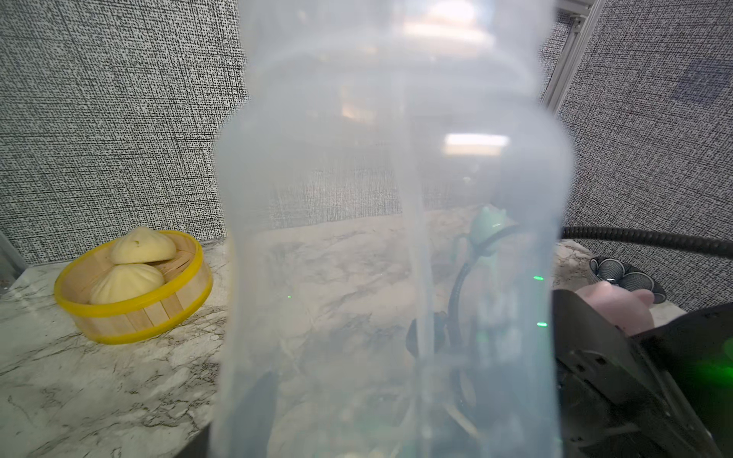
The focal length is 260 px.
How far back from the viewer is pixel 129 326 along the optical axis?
0.323 meters

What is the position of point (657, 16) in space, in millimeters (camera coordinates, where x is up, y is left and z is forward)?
(415, -577, 522)

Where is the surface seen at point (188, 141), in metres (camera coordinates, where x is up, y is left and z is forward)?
(0.158, 0.345, 0.472)

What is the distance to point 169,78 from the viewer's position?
42.1cm

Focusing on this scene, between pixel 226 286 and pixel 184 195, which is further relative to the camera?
pixel 184 195

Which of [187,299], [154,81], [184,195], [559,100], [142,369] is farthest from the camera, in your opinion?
[559,100]

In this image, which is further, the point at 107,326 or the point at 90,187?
the point at 90,187

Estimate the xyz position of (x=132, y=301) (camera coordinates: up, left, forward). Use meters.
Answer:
(-0.080, 0.300, 0.315)

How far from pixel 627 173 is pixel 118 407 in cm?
97.4

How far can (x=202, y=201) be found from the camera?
528 millimetres

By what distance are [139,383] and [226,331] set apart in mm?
97

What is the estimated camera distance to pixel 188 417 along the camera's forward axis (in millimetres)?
276

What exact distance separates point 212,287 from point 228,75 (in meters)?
0.347

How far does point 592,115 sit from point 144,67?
942 millimetres

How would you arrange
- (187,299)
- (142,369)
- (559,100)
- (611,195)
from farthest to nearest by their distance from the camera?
1. (559,100)
2. (611,195)
3. (187,299)
4. (142,369)

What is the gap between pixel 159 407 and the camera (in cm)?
28.1

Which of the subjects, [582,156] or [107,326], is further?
[582,156]

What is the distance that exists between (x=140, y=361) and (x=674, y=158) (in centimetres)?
97.7

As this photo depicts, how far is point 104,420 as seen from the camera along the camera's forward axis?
10.53 inches

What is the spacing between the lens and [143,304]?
32.0 centimetres

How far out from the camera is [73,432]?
0.844 ft

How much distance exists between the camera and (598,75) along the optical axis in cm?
62.2

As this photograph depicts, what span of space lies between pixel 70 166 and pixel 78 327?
26.8 cm
